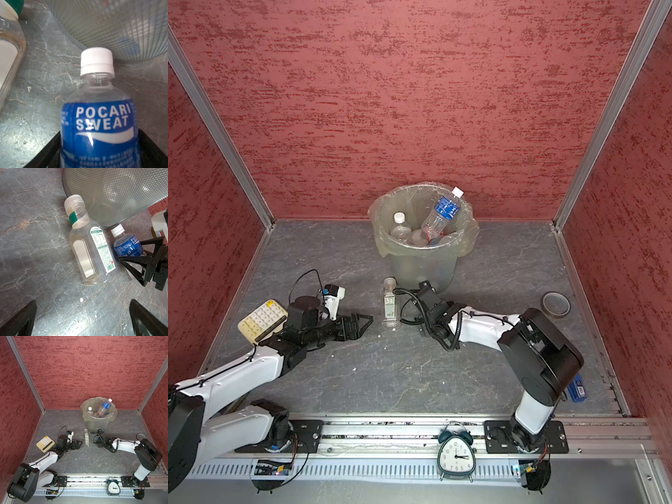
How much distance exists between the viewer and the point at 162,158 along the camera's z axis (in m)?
0.05

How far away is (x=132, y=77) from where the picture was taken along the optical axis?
12.0cm

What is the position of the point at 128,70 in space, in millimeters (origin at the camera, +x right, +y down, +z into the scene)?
(62, -17, 121)

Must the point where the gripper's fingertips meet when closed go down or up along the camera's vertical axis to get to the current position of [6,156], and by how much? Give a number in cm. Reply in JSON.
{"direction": "down", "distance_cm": 2.5}

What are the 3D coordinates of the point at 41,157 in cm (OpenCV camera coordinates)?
(-2.7, 4.6, 7.0)

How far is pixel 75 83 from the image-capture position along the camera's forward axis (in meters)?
0.12

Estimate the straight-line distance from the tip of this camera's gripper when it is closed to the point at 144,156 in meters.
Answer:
0.04

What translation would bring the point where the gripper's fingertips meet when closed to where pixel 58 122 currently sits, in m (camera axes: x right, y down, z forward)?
(-0.043, -0.006, 0.024)

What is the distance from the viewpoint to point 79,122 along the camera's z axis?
6.4 cm

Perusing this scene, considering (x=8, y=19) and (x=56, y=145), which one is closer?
(x=56, y=145)

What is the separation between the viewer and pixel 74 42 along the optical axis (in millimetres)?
126

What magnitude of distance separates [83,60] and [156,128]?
0.12 metres

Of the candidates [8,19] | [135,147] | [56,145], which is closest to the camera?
[135,147]

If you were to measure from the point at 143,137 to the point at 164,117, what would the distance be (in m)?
0.07

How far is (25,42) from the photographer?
13.0cm

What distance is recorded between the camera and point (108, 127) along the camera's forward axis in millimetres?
60

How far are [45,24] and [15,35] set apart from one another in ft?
0.12

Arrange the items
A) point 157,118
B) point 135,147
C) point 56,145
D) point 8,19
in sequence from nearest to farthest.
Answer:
point 135,147 < point 56,145 < point 157,118 < point 8,19

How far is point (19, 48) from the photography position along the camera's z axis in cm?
13.0

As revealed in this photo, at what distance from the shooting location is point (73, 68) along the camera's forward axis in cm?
12.5

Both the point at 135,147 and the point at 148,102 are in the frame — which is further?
the point at 148,102

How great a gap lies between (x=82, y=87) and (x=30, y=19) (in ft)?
0.35

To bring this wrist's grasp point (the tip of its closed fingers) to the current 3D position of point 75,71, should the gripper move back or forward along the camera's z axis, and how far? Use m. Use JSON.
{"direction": "forward", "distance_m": 0.030}

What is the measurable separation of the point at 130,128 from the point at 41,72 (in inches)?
4.46

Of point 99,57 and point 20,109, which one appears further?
point 20,109

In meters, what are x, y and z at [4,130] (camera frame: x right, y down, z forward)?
(-0.086, 0.048, 0.121)

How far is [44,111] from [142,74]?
0.13 metres
